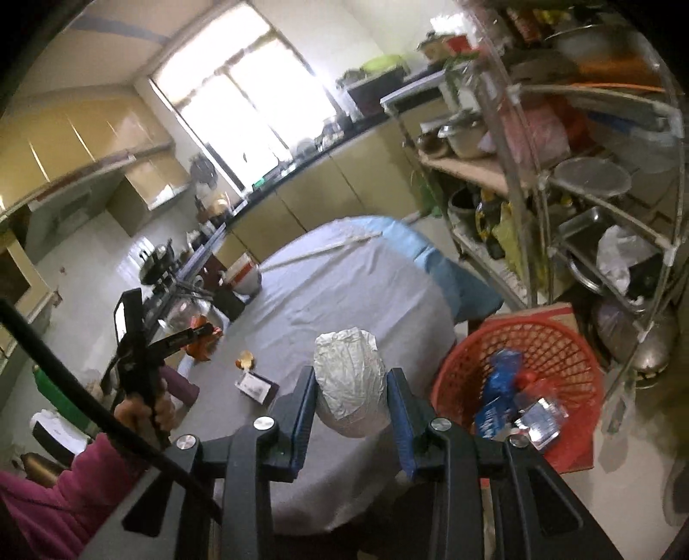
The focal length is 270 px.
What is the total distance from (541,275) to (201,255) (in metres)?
1.549

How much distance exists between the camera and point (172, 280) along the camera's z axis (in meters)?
1.185

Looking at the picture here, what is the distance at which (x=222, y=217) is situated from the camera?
188.1 centimetres

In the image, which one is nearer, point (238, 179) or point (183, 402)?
point (183, 402)

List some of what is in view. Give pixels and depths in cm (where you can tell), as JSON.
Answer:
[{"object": "small white box", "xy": [257, 386], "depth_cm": 45.1}, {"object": "metal rack", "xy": [609, 206]}, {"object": "red mesh basket", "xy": [519, 340]}, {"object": "crumpled white paper ball", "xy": [350, 381], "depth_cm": 11.0}, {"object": "orange peel", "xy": [246, 358], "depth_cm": 53.5}]

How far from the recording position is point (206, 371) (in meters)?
0.658

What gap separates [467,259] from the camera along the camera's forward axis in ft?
4.192

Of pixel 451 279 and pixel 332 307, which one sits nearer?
pixel 451 279

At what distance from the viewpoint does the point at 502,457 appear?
0.060m

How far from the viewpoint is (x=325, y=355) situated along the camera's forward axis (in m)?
0.120

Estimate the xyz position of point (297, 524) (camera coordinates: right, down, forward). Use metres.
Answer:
(-0.068, 0.295, 0.258)

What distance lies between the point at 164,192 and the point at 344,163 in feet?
4.435

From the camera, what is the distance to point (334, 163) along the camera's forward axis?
4.928ft

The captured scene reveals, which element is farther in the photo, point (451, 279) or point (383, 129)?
point (383, 129)

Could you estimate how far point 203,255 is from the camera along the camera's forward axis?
1.325 m

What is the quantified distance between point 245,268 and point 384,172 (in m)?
1.223

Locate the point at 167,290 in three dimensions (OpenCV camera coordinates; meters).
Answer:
(-0.911, -0.067, 1.108)

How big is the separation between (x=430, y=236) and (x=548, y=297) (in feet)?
3.546
